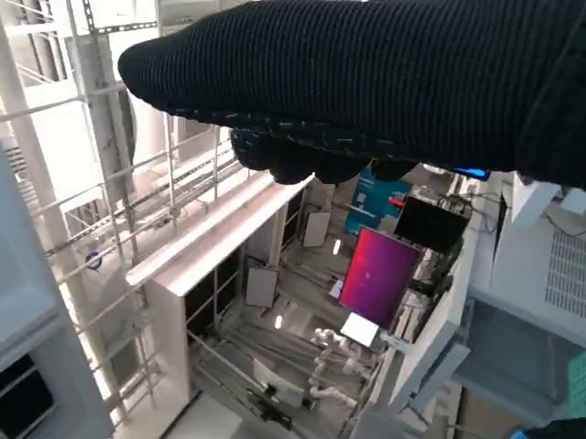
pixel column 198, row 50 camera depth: 0.070m
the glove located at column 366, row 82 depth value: 0.058m
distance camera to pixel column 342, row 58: 0.059m
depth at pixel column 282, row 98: 0.065m
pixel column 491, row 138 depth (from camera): 0.054m
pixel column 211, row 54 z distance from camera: 0.069m
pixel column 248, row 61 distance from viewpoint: 0.066m
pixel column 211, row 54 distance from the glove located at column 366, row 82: 0.030m
